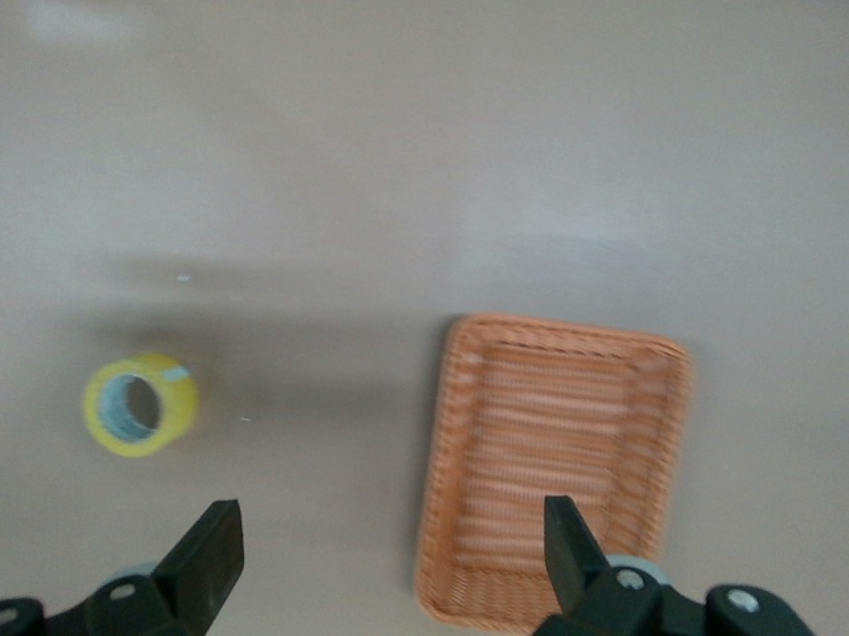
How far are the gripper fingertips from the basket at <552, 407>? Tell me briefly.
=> Around 44.3 cm to the basket at <552, 407>.
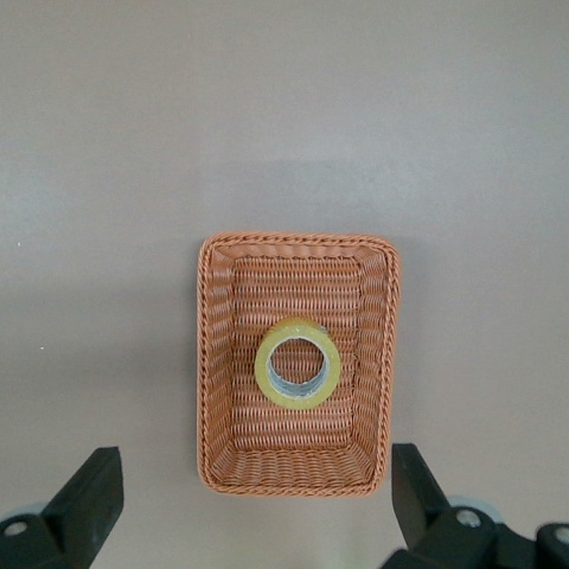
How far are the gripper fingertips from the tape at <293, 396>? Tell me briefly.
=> Around 44.4 cm to the tape at <293, 396>.
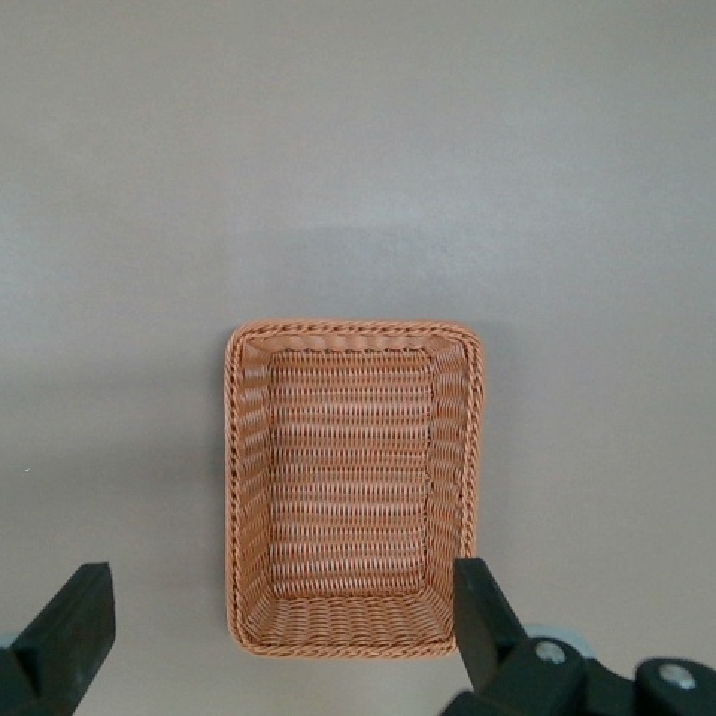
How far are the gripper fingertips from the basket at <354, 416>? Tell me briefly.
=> Around 44.4 cm to the basket at <354, 416>.
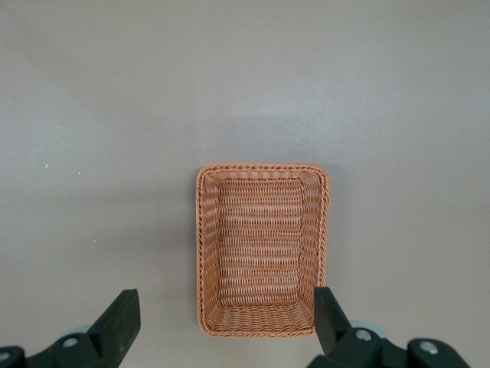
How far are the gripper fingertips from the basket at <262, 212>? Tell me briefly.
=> Around 44.2 cm to the basket at <262, 212>.
